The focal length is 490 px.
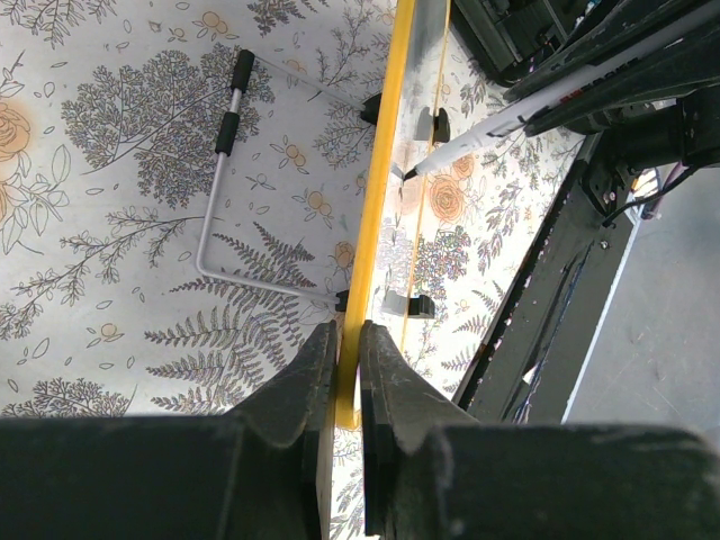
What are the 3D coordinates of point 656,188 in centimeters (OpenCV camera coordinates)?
(38.6, -10.6, 62.5)

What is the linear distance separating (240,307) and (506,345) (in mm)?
258

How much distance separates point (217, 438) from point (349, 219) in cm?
32.4

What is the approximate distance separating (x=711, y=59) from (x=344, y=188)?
23.9 centimetres

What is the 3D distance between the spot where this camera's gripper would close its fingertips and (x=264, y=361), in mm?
180

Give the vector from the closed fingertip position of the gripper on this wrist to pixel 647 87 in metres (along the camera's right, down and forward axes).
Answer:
(0.102, -0.084, 0.018)

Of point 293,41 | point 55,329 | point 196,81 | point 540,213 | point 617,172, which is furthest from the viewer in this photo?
point 617,172

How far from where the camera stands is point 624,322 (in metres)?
0.56

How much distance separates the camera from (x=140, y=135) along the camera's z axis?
0.28 meters

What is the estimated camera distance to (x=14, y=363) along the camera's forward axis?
0.786ft

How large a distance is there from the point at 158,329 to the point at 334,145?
17.7 centimetres

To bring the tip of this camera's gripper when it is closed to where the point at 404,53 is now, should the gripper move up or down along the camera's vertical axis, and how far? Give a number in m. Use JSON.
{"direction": "up", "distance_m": 0.090}

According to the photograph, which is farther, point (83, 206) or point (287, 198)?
point (287, 198)

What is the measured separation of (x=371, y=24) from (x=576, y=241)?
0.31 m

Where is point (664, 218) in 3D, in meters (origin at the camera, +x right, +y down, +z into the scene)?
(0.405, -0.068, 0.638)

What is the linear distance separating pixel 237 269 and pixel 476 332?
22.2cm

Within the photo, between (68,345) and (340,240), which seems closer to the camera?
(68,345)

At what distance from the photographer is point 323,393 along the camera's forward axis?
3.90 inches

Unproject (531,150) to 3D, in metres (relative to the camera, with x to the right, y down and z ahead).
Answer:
(0.173, -0.121, 0.488)

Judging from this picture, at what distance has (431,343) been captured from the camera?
0.40 metres

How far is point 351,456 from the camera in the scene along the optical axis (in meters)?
0.35

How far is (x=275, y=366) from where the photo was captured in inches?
12.52

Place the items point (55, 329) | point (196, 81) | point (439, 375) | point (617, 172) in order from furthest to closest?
point (617, 172) > point (439, 375) > point (196, 81) > point (55, 329)

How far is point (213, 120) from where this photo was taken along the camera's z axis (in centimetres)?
30.6

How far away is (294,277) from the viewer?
1.084ft

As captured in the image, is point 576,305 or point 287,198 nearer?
point 287,198

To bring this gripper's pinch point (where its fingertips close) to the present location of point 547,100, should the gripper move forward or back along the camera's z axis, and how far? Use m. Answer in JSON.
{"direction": "forward", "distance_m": 0.036}
